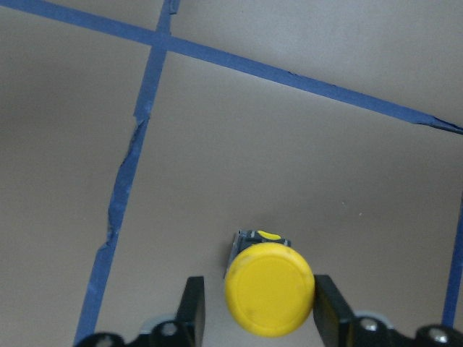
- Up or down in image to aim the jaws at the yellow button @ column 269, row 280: up
